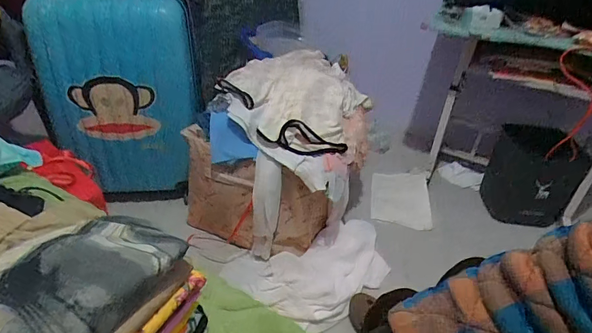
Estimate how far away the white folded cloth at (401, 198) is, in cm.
138.0
